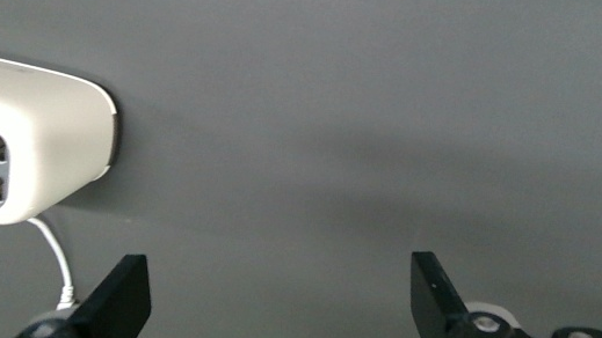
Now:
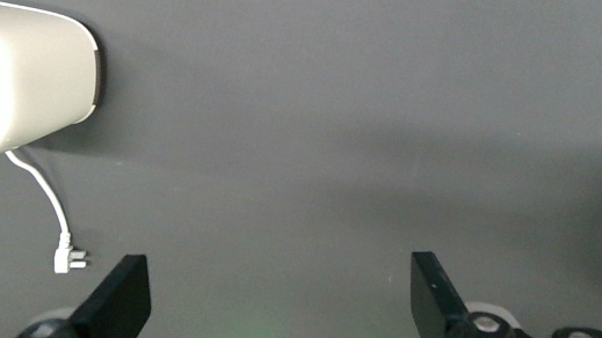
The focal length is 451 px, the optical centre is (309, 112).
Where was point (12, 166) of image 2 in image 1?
hidden
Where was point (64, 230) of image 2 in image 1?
[67, 284]
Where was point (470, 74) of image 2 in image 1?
[471, 152]
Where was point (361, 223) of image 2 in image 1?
[362, 287]
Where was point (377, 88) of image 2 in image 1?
[383, 161]
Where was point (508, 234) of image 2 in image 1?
[502, 302]
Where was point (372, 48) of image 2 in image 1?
[381, 123]
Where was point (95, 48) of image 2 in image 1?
[114, 111]
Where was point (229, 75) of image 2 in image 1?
[241, 142]
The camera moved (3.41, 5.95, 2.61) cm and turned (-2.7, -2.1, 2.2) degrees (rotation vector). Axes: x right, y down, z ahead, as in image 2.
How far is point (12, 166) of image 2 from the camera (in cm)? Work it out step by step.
In image 1: hidden, so can't triangulate
Depth ≈ 61.1 cm
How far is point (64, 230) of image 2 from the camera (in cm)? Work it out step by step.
In image 1: (67, 284)
Lens distortion: small
Without the rotation = (67, 284) rotated by (2.7, 2.1, -2.2) degrees = (98, 266)
Disparity in y = 266 − 230 = 36 px
Pixels from centre = 266 − 112 = 154 px
Depth = (focal length × move down − pixels from centre × move ahead) / disparity = (451 × 5.95 − 154 × 2.61) / 36 = (2683.45 − 401.94) / 36 = 2281.51 / 36 = 63.4 cm
